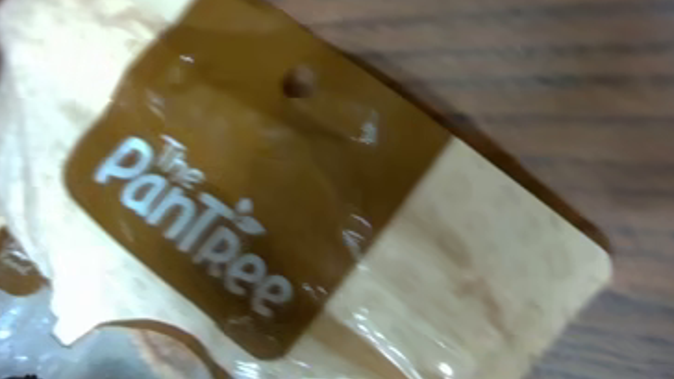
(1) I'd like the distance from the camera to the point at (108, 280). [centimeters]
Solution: ~16.5 centimeters
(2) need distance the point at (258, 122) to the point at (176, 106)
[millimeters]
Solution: ~21 millimeters
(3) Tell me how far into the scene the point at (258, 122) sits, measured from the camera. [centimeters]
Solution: ~14.4 centimeters
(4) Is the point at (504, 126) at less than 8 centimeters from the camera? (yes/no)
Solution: no
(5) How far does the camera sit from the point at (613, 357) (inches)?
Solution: ~5.2 inches
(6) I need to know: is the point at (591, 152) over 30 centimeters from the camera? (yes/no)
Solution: no
